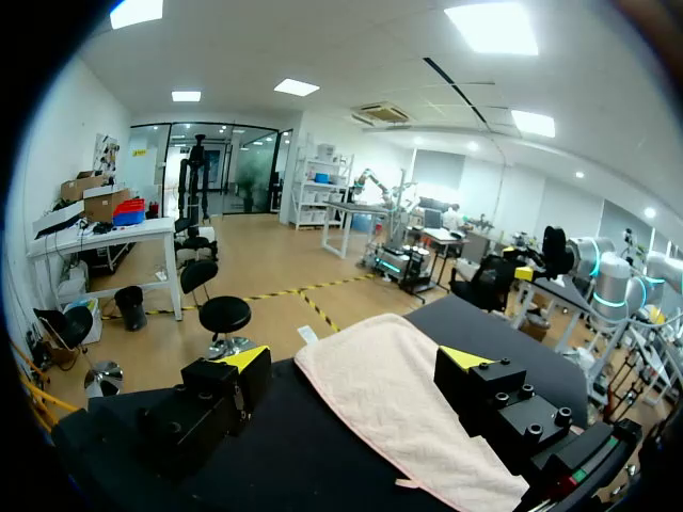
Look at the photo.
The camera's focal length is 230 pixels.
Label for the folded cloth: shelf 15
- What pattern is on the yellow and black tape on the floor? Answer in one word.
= Striped
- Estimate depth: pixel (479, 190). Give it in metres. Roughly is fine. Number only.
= 3.6
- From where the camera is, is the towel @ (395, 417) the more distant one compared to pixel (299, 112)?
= no
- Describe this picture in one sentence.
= A wide-angle view of a bright robotics lab shows a pale pink cloth on a dark table between two black gripper parts, with stools, desks, shelves and robot arms in the room beyond.
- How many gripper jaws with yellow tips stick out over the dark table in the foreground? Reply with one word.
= Two
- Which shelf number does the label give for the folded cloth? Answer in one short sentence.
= The label gives shelf 15.
